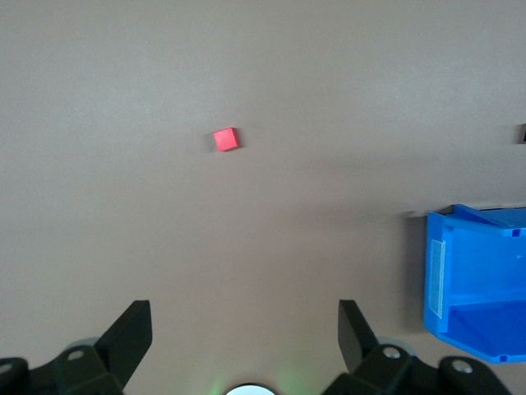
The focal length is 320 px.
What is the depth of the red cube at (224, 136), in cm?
53.8
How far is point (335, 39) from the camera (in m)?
0.56
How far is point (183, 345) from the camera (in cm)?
68.9
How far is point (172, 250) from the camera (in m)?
0.64
